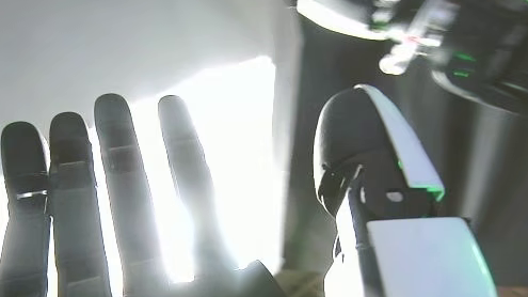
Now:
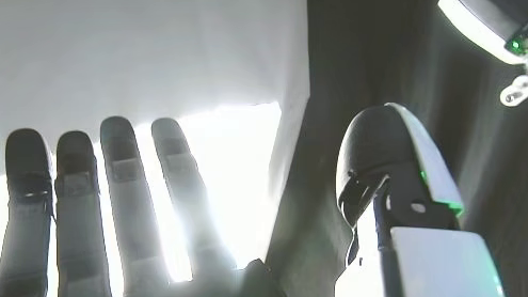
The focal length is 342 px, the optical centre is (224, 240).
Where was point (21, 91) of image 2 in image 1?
out of view
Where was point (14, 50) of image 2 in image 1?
out of view
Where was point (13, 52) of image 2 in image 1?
out of view
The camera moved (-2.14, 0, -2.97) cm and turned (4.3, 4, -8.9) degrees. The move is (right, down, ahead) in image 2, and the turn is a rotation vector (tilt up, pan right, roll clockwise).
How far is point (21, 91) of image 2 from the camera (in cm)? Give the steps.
In image 1: out of view, so can't triangulate
Estimated depth ≈ 31.4 cm
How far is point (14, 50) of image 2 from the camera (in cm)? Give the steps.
In image 1: out of view, so can't triangulate
Estimated depth ≈ 29.5 cm
